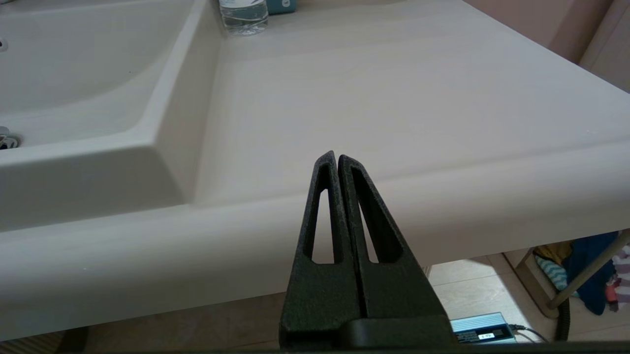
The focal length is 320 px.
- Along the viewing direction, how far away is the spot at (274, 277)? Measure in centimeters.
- 21.2 centimeters.
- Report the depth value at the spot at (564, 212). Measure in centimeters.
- 21.9 centimeters.
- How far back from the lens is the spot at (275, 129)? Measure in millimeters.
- 276 millimeters.
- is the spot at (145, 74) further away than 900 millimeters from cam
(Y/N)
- N.
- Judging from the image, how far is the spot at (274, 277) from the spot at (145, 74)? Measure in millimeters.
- 362 millimeters.
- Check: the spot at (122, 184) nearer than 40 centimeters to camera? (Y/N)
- Y.
